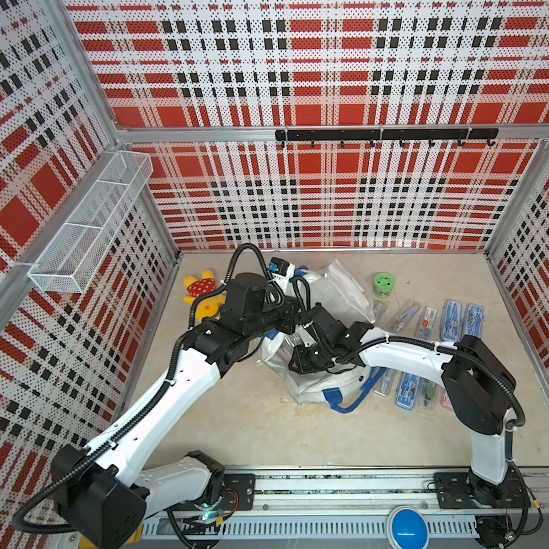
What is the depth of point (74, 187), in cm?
78.2
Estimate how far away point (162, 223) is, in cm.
115.6
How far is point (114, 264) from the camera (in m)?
0.930
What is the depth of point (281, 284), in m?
0.665
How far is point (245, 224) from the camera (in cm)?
120.6
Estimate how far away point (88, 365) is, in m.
0.825
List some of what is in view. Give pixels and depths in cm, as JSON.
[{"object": "white wire mesh basket", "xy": [68, 262], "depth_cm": 69.5}, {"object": "green lidded small jar", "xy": [384, 282], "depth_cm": 108.3}]
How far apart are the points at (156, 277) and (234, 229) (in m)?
0.321
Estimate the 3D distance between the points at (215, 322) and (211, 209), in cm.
67.1
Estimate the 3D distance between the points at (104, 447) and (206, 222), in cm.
89.5
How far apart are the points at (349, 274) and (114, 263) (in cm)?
65.2
